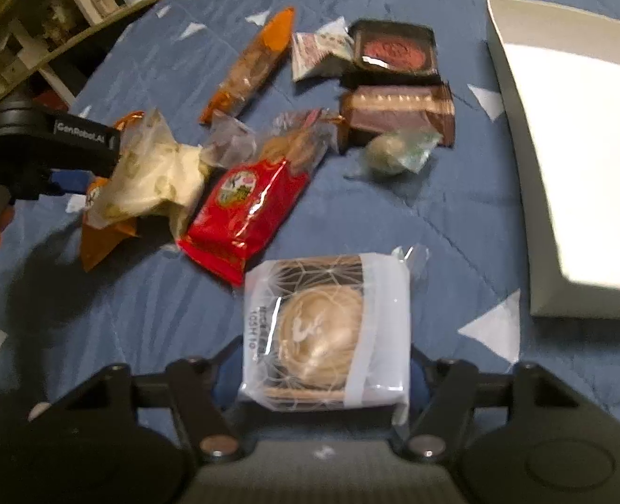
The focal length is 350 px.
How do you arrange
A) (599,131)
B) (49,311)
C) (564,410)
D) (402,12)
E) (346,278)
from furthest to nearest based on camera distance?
(402,12) > (49,311) > (599,131) > (346,278) > (564,410)

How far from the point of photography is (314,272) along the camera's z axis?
0.124 m

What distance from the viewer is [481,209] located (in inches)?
7.58

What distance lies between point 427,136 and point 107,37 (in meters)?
0.922

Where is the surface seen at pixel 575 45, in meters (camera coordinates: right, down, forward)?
(0.250, -0.202, 0.220)

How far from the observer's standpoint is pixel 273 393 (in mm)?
107

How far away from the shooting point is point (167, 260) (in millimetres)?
229

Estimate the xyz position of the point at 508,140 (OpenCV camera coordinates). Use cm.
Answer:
(13.8, -7.9, 20.9)

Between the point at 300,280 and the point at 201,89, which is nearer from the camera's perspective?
the point at 300,280

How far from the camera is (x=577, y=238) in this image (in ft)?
0.537

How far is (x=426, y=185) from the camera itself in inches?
8.25

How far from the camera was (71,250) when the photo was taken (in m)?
0.258

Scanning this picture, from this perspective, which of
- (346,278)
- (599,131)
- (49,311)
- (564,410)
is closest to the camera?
(564,410)

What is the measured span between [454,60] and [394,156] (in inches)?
5.73

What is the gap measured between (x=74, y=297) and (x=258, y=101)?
0.740 ft

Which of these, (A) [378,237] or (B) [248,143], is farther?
(B) [248,143]

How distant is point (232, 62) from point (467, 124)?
9.28 inches

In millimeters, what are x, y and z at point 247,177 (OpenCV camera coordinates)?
(-38, -45, 209)

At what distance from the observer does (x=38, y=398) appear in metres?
0.207

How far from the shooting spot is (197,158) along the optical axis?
0.233m

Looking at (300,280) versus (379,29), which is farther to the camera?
(379,29)

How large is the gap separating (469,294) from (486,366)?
1.57 inches

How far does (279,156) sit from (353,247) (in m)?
0.074
